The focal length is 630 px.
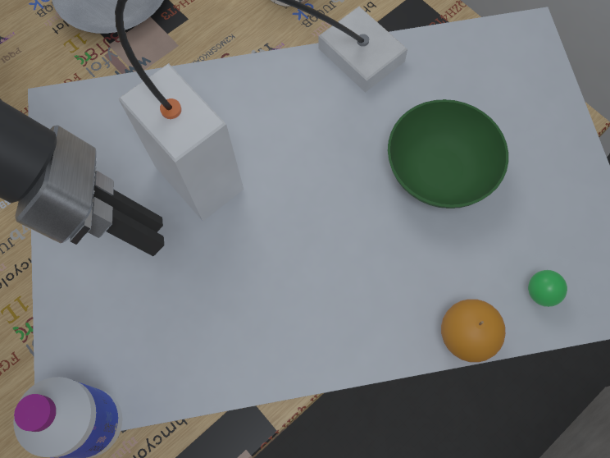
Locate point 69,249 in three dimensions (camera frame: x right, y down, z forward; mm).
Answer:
(-271, 24, 728)

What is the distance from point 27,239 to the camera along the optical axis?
0.735 meters

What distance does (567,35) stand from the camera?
102.1 cm

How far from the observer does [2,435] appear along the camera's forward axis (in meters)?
0.658

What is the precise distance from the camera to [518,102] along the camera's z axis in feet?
2.576

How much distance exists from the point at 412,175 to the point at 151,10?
40.5cm

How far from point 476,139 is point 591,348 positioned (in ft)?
2.611

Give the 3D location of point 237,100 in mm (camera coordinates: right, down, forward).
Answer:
(-85, -162, 794)

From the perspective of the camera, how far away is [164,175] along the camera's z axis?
0.738 m

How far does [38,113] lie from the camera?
2.600 ft

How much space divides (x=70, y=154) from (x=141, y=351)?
0.280 m

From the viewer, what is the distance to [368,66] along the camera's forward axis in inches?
30.43

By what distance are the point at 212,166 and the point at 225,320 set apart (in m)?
0.172

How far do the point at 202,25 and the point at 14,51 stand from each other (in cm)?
24.7

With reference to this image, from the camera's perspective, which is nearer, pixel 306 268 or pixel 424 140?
pixel 306 268

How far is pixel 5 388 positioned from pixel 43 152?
349mm

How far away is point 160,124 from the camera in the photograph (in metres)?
0.605

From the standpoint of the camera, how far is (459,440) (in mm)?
1271

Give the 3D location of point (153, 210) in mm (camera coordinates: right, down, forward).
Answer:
(-178, -22, 743)
